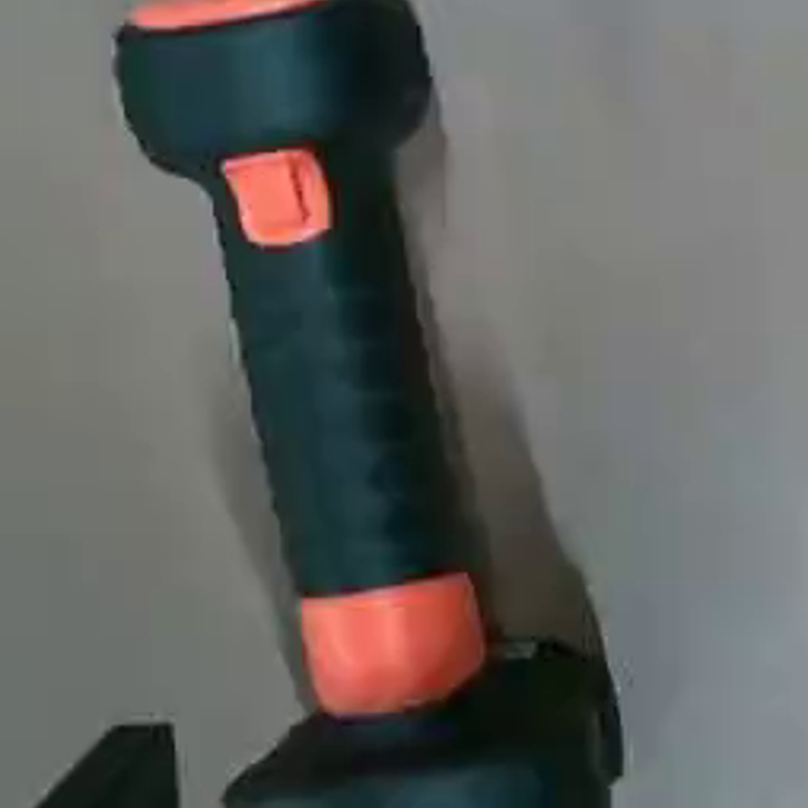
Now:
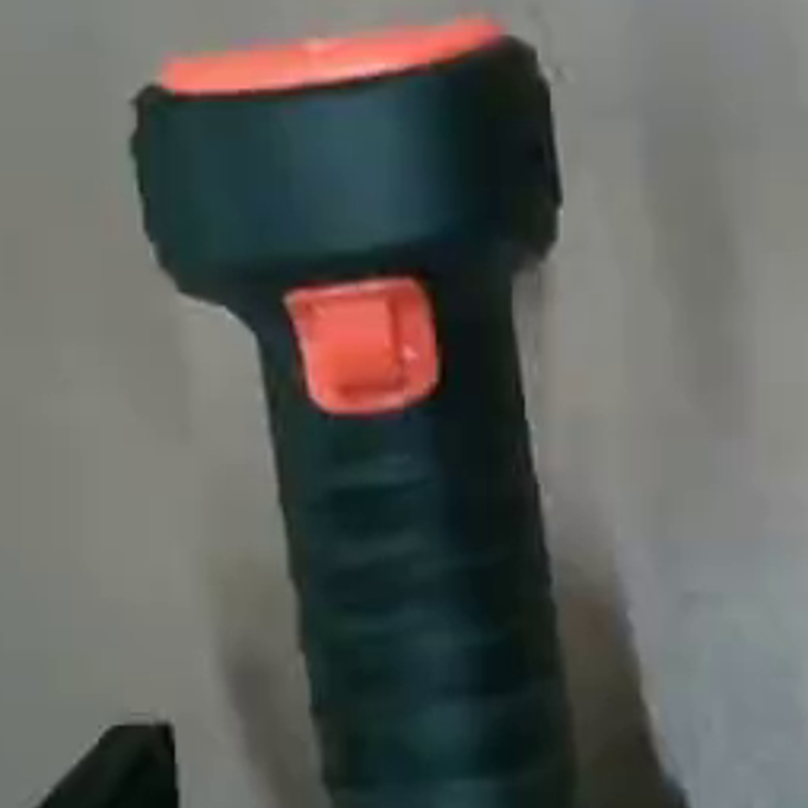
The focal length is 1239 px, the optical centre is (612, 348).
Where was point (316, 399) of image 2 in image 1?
[248, 235]
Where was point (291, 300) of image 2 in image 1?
[225, 167]
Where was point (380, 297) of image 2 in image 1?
[285, 163]
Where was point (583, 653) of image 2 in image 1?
[486, 448]
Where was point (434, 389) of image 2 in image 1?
[328, 228]
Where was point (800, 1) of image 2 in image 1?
out of view
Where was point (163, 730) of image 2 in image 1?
on the gripper
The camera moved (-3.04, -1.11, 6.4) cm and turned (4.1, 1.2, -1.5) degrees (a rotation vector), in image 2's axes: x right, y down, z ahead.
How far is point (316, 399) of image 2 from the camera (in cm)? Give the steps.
Match in image 1: (248, 235)
Lens distortion: small
Corrected for the turn = (248, 235) rotated by (-4.1, -1.2, 1.5) degrees = (223, 314)
Shift in x = 223 − 316 = -93 px
Pixels from centre = 223 − 612 = -389 px
Depth = (focal length × move right − pixels from centre × move ahead) / shift = (1239 × (-3.04) − (-389) × 6.4) / (-93) = (-3766.56 − (-2489.6)) / (-93) = -1276.96 / (-93) = 13.7 cm
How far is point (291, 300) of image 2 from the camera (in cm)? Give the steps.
Match in image 1: (225, 167)
Lens distortion: small
Corrected for the turn = (225, 167) rotated by (-4.1, -1.2, 1.5) degrees = (203, 245)
Shift in x = 203 − 291 = -88 px
Pixels from centre = 203 − 612 = -409 px
Depth = (focal length × move right − pixels from centre × move ahead) / shift = (1239 × (-3.04) − (-409) × 6.4) / (-88) = (-3766.56 − (-2617.6)) / (-88) = -1148.96 / (-88) = 13.1 cm
